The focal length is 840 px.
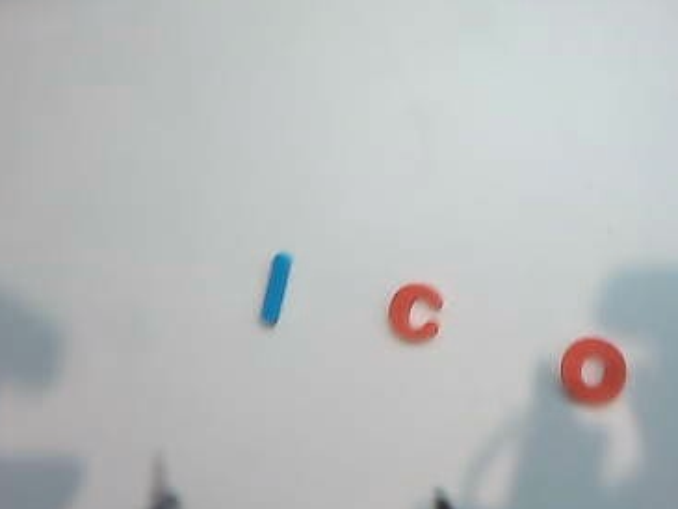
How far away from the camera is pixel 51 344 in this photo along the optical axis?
1.356 feet

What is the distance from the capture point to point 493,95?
372mm

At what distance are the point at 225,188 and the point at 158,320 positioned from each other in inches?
2.69

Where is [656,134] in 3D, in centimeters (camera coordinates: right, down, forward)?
(13.2, -5.0, 34.3)

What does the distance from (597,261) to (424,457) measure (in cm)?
10.4

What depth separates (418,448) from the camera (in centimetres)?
34.1

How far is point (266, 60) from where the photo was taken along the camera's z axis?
419 mm

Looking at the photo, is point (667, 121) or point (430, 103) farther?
point (430, 103)

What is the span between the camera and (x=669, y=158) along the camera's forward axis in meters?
0.338

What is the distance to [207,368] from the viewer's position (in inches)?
15.04

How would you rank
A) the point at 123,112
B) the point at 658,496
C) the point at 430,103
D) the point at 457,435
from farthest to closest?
the point at 123,112 > the point at 430,103 > the point at 457,435 > the point at 658,496

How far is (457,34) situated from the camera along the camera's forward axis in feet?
1.269

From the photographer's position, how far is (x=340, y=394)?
0.358 metres

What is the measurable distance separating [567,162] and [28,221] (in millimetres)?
270

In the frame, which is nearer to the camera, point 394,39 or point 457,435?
point 457,435

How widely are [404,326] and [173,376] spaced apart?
0.108 meters

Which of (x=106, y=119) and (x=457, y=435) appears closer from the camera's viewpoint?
(x=457, y=435)

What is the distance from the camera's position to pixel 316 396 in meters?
0.361

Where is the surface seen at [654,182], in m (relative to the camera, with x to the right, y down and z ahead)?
(0.128, -0.029, 0.337)

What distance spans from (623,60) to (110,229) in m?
0.254

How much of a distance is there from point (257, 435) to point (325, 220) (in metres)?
0.097

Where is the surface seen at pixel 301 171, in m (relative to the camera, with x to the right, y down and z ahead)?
(-0.017, -0.039, 0.394)

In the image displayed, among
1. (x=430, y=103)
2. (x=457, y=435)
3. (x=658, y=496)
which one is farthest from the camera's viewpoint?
(x=430, y=103)
